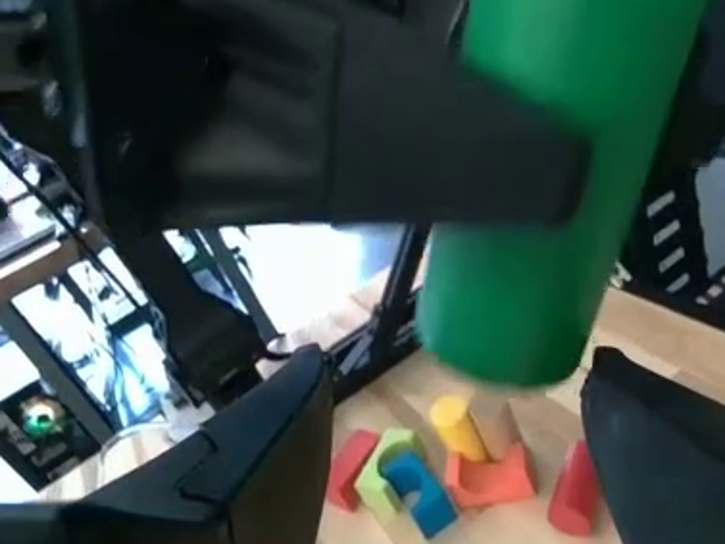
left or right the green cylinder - Right
